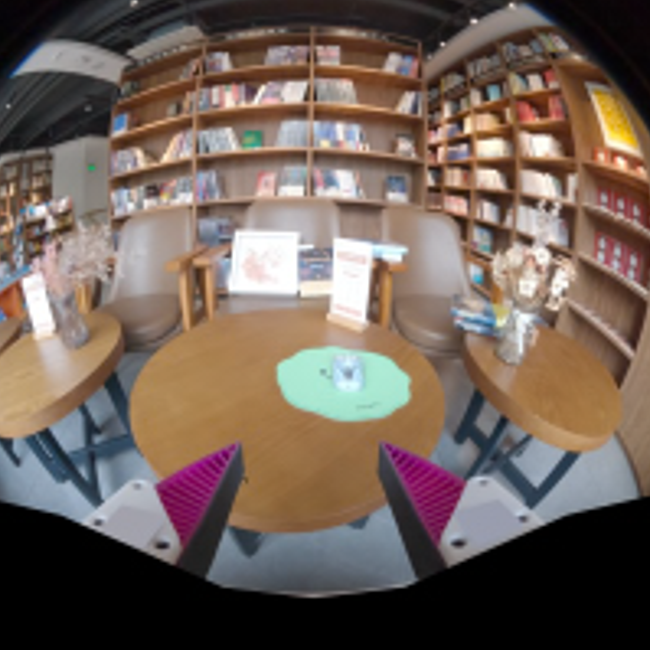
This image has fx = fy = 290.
1. Is the distance from the camera to the point at column 390, row 321 smaller than the distance from the camera to the point at column 174, row 488?
no
2. Would the point at column 387, row 285 be farther from the viewpoint than the point at column 351, row 455?
yes
3. the depth at the point at column 325, row 311? I need it in mm. Tell me briefly.
Maybe 806 millimetres.
4. Say how far the point at column 102, row 419 is from the point at column 387, row 285. I need it in mm. Tell me briefly.
Around 1394 millimetres, point to point.
